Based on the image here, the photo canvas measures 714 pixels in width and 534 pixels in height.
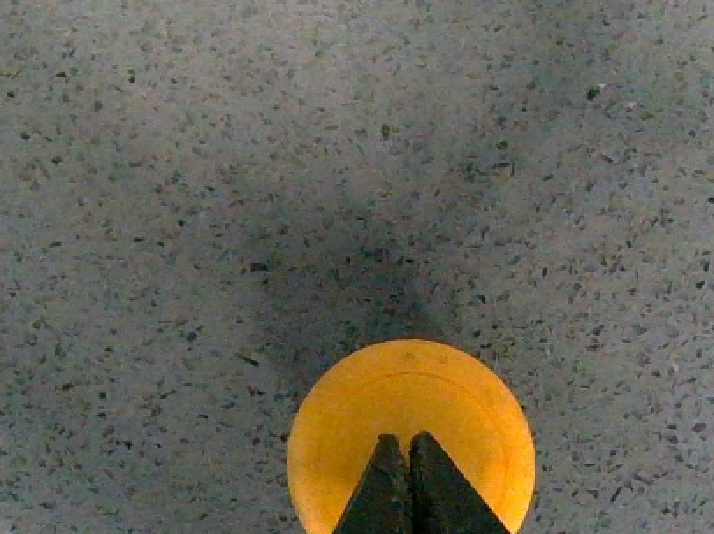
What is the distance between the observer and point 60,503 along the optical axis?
0.17 meters

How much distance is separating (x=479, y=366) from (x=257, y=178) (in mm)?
93

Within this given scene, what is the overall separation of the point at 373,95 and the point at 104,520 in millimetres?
126

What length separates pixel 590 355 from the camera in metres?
0.17

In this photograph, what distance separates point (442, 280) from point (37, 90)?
0.383 ft

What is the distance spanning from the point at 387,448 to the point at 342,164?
102 mm

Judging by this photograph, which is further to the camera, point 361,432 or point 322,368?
point 322,368

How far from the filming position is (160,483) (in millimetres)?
167

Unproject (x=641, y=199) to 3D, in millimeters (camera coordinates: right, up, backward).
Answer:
(72, 17, -178)

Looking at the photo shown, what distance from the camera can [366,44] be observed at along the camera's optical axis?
185 millimetres

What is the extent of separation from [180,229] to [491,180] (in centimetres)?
8.0

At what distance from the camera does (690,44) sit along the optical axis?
7.28 inches

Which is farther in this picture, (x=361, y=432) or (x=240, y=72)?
(x=240, y=72)

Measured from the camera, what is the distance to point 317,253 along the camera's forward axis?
0.579 ft

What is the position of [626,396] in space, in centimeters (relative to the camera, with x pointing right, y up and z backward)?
(6.6, -3.2, -16.9)

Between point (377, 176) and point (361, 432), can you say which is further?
point (377, 176)

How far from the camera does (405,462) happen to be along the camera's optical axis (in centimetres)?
9.0

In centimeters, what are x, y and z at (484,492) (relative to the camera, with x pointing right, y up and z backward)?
(1.8, -3.2, -9.9)

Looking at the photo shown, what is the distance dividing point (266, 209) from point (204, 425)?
2.20 inches

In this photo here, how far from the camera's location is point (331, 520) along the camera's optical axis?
0.10 metres

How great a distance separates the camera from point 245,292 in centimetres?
17.5
